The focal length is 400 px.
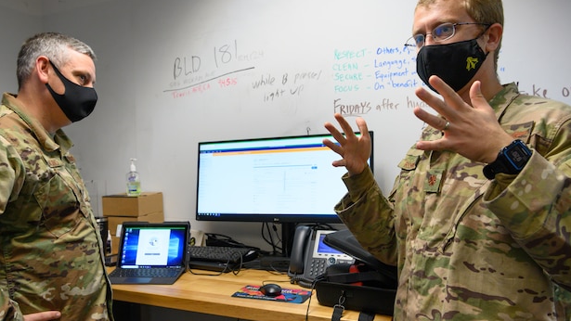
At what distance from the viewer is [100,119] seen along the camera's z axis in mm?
2471

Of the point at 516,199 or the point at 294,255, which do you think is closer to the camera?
the point at 516,199

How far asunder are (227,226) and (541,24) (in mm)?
1701

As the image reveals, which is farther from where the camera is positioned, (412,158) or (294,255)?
(294,255)

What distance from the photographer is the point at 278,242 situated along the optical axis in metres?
2.07

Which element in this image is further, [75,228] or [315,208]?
[315,208]

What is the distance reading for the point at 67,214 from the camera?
118cm

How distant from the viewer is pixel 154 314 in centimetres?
238

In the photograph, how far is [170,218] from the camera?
90.1 inches

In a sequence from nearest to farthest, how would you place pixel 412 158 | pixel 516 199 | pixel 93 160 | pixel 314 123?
pixel 516 199 < pixel 412 158 < pixel 314 123 < pixel 93 160

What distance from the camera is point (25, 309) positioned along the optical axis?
3.57 ft

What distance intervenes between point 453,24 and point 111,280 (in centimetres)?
154

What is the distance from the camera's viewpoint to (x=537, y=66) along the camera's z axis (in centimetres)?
165

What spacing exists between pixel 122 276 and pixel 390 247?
1.15m

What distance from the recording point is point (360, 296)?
127cm

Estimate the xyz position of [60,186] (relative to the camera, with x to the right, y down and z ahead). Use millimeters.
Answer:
(-674, 77, 1164)

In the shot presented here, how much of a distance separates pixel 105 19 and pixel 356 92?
5.48ft

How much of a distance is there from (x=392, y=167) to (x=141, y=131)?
1.47 meters

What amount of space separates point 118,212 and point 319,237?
3.76ft

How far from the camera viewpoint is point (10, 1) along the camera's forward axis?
100 inches

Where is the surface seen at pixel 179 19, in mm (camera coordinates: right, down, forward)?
(-607, -811, 2245)

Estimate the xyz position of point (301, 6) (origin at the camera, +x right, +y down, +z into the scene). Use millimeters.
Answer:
(78, -771, 1980)

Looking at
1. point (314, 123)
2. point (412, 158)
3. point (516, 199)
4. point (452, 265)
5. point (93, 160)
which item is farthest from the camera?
point (93, 160)
